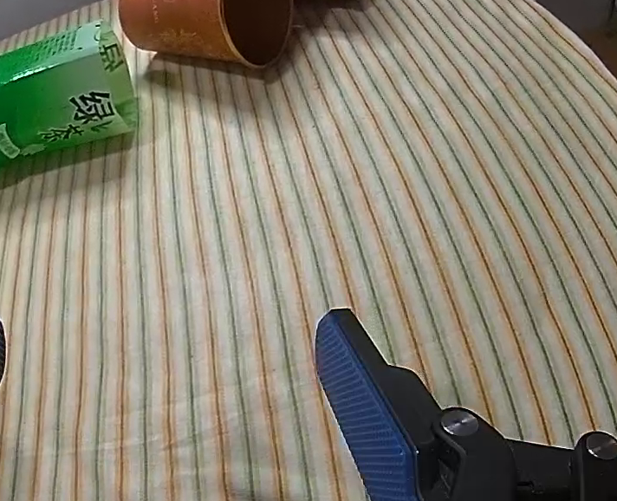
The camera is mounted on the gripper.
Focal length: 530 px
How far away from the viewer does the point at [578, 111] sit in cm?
23.4cm.

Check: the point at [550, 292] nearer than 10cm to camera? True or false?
False.

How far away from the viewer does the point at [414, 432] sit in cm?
8.1cm.

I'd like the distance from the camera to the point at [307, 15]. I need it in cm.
30.7cm.

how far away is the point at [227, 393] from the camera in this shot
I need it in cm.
18.7cm.

